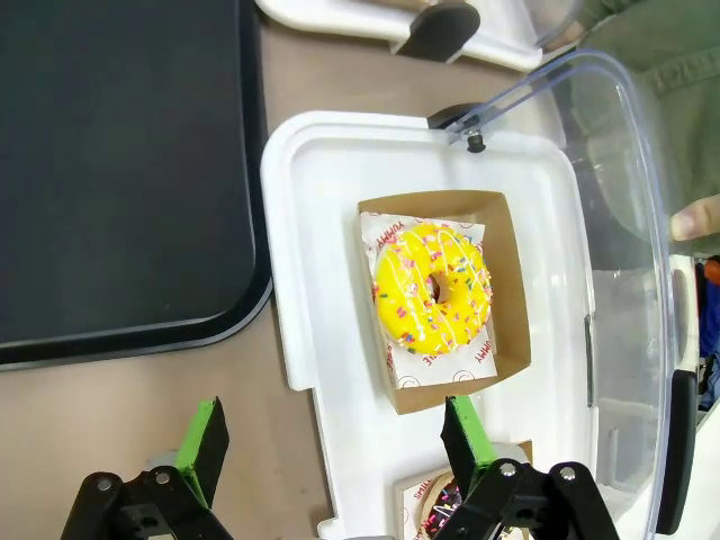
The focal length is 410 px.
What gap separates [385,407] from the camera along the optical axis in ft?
0.94

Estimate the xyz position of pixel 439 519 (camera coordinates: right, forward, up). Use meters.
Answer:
(0.059, 0.265, -0.181)

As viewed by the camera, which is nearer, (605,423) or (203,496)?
(203,496)

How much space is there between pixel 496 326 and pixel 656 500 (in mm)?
193

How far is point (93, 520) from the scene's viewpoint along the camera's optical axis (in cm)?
6.6

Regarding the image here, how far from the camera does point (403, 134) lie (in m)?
0.29

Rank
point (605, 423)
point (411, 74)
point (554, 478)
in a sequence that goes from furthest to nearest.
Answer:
point (605, 423), point (411, 74), point (554, 478)

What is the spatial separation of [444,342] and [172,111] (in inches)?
9.57

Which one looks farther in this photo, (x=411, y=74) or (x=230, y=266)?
(x=411, y=74)

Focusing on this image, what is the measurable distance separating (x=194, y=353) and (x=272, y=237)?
89 mm

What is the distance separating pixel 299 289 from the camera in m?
0.25

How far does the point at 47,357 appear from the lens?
0.646ft

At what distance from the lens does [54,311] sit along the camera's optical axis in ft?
0.67

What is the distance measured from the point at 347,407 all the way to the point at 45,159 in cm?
27.2

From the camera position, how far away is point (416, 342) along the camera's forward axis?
0.26 m

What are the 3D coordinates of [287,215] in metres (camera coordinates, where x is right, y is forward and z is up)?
(-0.045, 0.247, 0.039)

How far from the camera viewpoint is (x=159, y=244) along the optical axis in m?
0.23

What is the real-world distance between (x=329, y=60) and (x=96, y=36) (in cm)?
18.7

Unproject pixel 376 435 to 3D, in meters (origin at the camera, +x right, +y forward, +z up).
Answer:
(0.012, 0.282, -0.115)

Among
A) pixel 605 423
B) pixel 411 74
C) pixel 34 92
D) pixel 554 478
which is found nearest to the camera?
pixel 554 478

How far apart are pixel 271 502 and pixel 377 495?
0.08m

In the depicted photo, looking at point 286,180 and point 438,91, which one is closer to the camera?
point 286,180

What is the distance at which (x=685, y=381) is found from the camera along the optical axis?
14.0 cm
